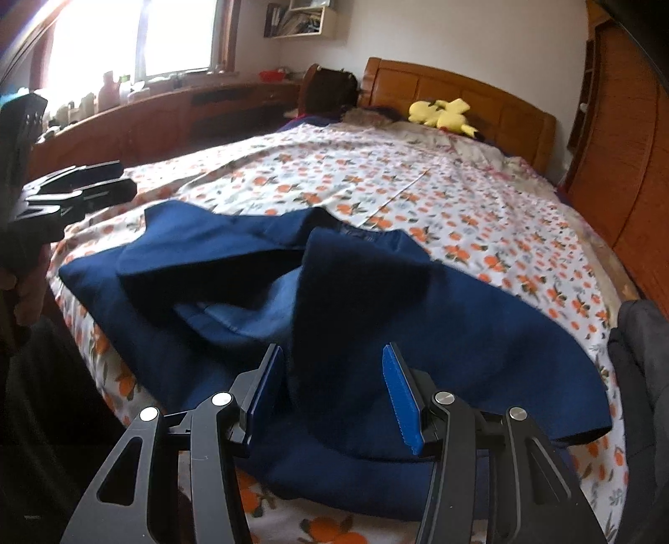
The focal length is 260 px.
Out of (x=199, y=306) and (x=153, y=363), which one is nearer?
(x=153, y=363)

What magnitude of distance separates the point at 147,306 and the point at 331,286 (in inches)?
5.57

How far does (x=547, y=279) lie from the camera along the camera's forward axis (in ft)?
1.180

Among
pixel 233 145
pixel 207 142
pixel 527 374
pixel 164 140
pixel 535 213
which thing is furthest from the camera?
pixel 207 142

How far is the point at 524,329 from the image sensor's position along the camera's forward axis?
5.81 inches

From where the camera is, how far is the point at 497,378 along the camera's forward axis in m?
0.138

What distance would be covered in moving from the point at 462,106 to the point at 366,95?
0.724 meters

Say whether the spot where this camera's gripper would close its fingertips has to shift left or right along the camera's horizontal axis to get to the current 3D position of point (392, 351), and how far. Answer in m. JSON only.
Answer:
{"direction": "right", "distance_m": 0.023}

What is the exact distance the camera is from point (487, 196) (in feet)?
2.102

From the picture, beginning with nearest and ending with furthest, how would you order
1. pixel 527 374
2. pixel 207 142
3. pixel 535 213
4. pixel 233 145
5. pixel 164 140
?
pixel 527 374 < pixel 535 213 < pixel 233 145 < pixel 164 140 < pixel 207 142

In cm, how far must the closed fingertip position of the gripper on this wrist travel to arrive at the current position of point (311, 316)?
3.3

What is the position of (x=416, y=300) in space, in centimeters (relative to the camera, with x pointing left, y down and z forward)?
(-5.6, 1.1, 17.4)

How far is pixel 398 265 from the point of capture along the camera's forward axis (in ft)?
0.580

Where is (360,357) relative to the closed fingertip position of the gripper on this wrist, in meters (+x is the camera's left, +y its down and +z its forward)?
(-0.015, 0.008, 0.026)

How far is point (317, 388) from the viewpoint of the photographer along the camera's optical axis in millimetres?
142

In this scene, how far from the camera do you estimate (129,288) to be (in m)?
0.155

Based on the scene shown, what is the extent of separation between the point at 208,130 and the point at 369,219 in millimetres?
1291

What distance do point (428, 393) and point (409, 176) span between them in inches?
26.45

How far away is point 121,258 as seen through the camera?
186 mm

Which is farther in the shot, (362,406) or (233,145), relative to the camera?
(233,145)

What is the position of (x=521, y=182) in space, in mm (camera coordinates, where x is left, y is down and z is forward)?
(-924, -510, 951)

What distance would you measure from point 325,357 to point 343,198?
1.263 ft

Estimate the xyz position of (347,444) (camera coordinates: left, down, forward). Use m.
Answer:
(-0.007, 0.092, 0.128)

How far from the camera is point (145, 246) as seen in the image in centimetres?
22.0

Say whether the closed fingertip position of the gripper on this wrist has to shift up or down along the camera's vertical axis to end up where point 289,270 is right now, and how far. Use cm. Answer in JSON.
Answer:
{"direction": "up", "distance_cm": 4.9}

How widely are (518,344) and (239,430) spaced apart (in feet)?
0.581
